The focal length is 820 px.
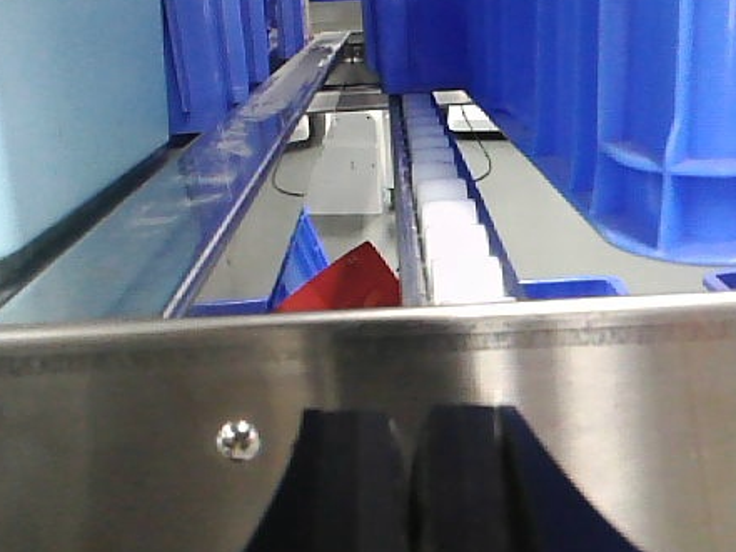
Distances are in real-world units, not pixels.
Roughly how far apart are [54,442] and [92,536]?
0.024 m

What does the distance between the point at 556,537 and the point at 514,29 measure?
36.5cm

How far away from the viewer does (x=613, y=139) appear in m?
0.250

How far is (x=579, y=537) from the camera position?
8.0 cm

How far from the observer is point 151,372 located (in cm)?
18.4

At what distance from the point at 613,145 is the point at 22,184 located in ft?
0.636

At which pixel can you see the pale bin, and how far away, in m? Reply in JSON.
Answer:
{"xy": [10, 85], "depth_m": 0.274}

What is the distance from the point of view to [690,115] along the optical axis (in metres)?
0.216

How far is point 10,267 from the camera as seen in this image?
0.950ft

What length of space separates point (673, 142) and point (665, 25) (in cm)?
3.2

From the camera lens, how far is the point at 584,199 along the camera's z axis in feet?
0.902

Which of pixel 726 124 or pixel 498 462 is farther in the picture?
pixel 726 124

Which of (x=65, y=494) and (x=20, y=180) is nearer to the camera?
(x=65, y=494)

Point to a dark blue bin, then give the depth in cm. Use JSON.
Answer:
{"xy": [705, 54], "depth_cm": 21.0}

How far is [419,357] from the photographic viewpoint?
0.605ft

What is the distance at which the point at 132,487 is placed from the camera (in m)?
0.188

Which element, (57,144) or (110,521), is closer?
(110,521)

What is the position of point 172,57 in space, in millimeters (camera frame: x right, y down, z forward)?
(-114, -129, 486)

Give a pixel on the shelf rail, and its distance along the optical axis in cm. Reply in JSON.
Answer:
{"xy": [621, 387], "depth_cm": 18.4}

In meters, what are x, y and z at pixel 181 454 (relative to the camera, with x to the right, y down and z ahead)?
(-0.041, 0.039, 0.187)
